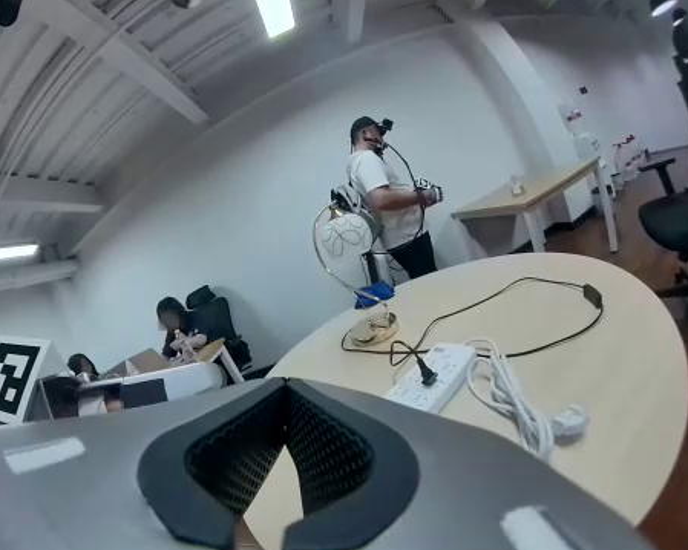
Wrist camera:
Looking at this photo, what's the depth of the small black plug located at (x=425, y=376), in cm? Roughly 36.6 centimetres
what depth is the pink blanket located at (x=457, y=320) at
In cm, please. Pink blanket not visible
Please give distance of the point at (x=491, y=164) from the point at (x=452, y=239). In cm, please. Roughly 84.3 centimetres
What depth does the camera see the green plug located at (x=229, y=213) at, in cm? Not in frame
